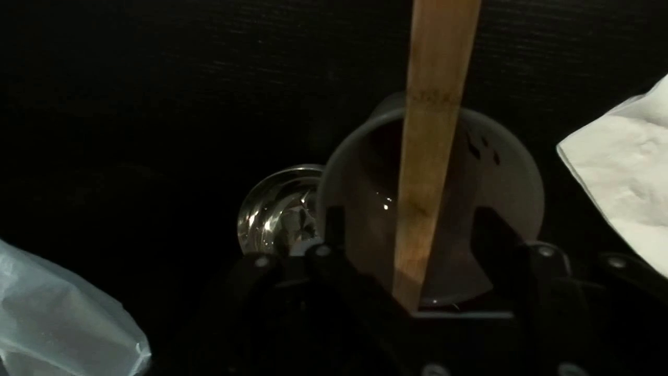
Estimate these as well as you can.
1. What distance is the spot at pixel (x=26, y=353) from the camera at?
0.151 meters
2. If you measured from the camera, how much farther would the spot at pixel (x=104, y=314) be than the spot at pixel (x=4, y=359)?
0.041 meters
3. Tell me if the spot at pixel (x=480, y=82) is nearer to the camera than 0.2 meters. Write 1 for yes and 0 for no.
0
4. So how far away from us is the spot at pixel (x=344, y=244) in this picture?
0.132 meters
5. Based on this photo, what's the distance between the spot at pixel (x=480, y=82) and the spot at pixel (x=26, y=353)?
0.322 meters
